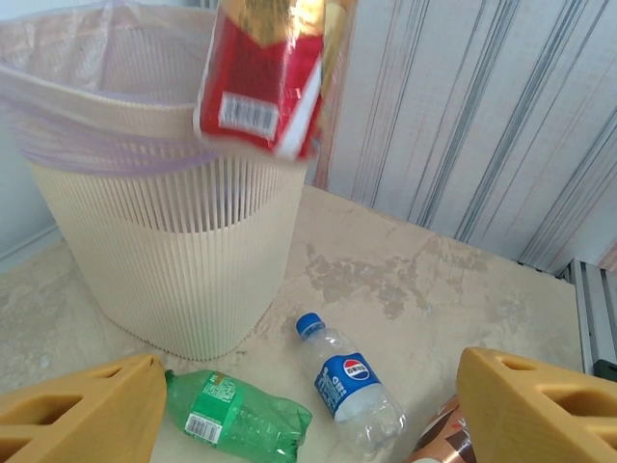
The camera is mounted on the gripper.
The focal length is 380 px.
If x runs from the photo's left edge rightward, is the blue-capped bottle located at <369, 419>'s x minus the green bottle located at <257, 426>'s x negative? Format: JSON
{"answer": "no"}
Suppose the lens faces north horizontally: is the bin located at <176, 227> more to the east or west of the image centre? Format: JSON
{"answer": "west"}
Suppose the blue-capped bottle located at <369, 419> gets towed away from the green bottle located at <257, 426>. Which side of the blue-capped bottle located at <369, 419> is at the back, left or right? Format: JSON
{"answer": "left"}
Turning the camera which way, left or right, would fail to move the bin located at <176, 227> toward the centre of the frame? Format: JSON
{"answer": "right"}
